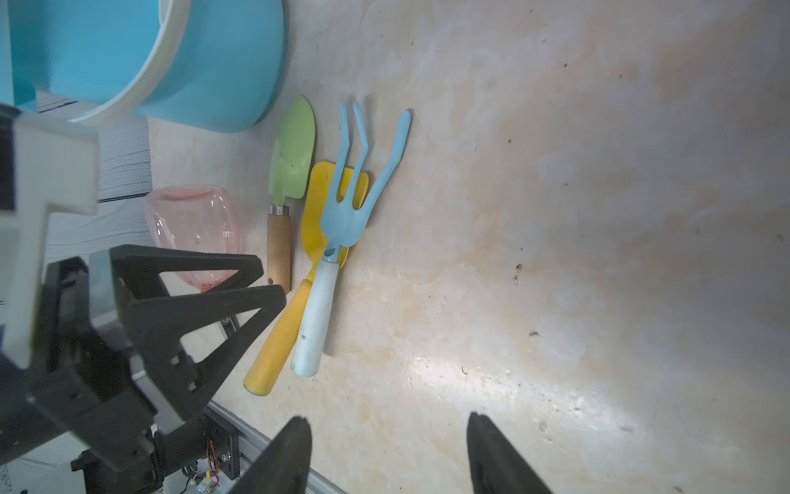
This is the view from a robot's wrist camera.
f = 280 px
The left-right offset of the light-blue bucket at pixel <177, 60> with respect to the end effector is 0.162 m left.
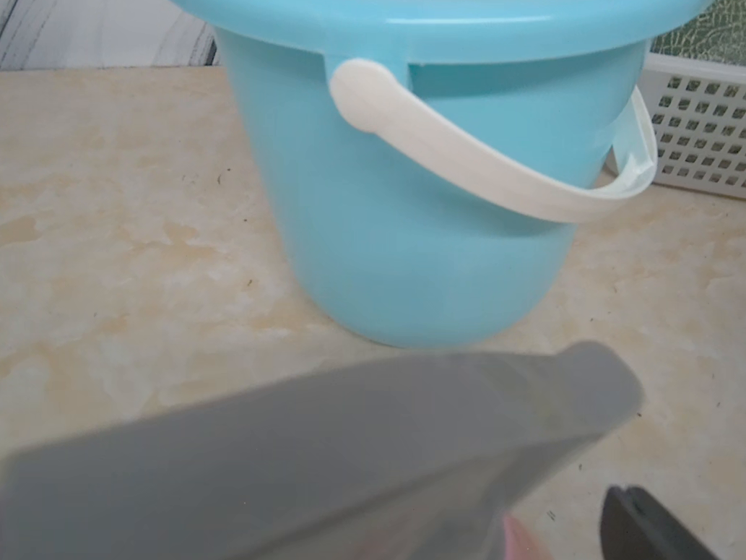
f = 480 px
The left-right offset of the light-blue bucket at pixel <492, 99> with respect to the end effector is 0.025 m right.
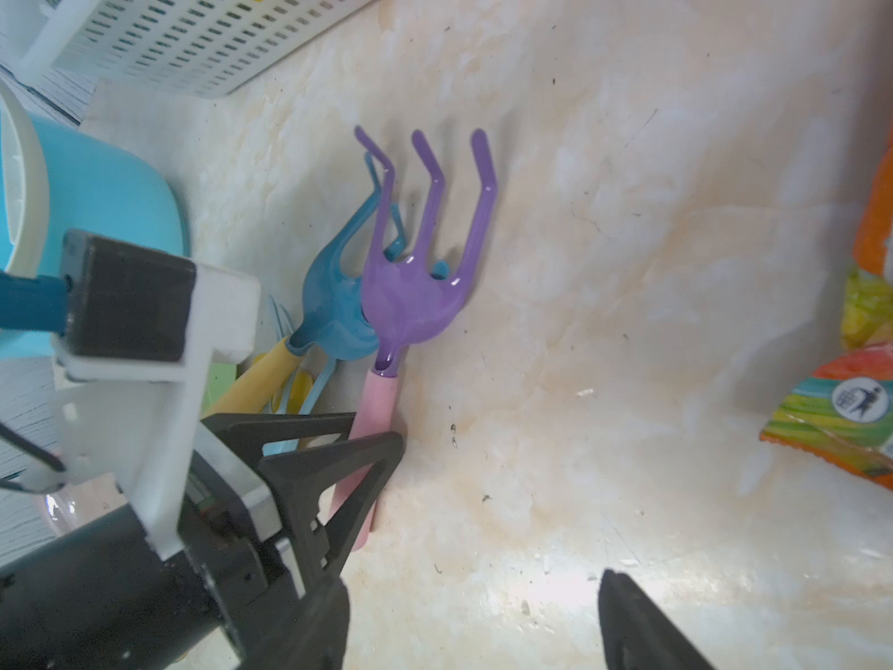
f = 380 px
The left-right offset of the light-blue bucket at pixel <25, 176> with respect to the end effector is 0.266 m left.
